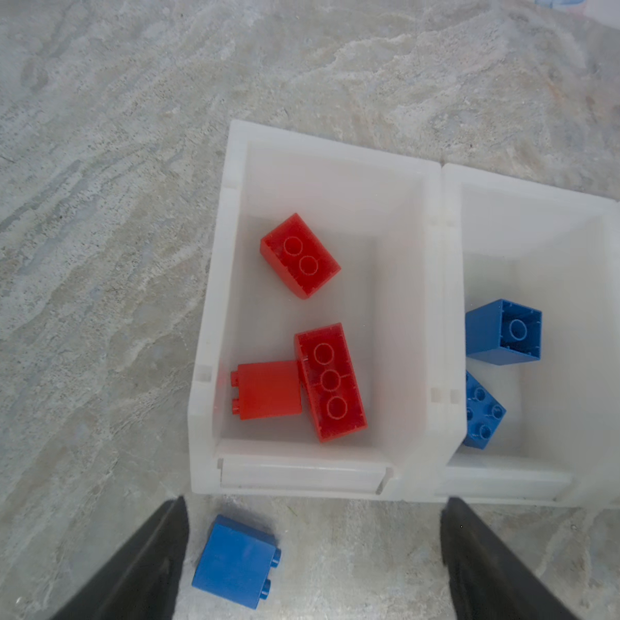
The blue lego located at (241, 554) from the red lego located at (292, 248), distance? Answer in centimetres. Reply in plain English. Around 17 cm, point to point.
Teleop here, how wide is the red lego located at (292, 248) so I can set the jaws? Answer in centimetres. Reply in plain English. Maybe 5 cm.
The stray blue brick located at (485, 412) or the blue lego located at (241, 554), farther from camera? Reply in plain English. Looks like the stray blue brick.
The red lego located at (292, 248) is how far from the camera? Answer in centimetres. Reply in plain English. I'd say 24 cm.
